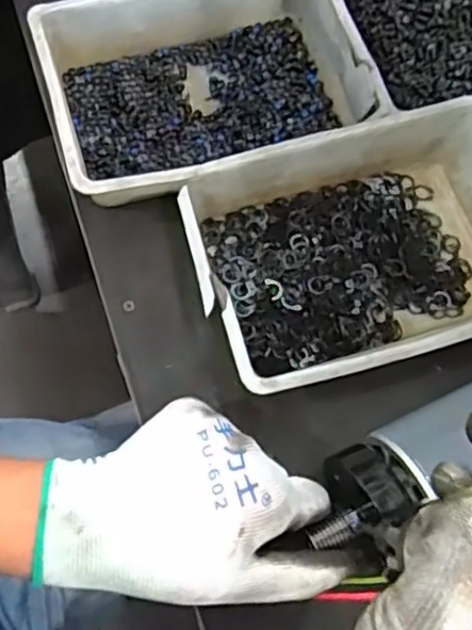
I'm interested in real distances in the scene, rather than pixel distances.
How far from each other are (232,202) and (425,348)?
0.150m

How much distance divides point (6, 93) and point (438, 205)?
0.408 m

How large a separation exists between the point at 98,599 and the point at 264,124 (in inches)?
15.44

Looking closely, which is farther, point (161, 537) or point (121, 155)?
point (121, 155)

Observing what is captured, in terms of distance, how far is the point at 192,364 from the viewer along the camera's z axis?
0.425 m

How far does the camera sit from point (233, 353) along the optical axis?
37.6 cm

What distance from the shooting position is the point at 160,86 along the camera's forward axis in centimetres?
47.9

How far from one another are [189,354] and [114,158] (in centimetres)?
14.4

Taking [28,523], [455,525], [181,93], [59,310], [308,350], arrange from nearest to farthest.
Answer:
[455,525], [28,523], [308,350], [181,93], [59,310]

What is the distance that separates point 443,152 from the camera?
0.489 metres

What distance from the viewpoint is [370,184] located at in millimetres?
479

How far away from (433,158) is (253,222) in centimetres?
13.7

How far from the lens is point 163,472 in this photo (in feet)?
1.130

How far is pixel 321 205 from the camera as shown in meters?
0.466

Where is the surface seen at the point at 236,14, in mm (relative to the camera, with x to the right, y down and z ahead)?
(-1, -215, 495)

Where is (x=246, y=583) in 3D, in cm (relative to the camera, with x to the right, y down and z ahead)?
(0.4, 13.0, 34.0)

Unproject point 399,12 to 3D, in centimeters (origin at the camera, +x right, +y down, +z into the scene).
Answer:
(11.8, -22.3, 52.4)

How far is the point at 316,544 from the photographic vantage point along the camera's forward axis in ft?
1.195

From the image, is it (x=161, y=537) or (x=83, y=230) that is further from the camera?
(x=83, y=230)

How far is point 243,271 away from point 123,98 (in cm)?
15.1

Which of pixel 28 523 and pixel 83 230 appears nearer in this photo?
pixel 28 523

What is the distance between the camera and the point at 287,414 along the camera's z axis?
42.1 centimetres

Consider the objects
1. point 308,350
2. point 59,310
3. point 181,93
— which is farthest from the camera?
point 59,310
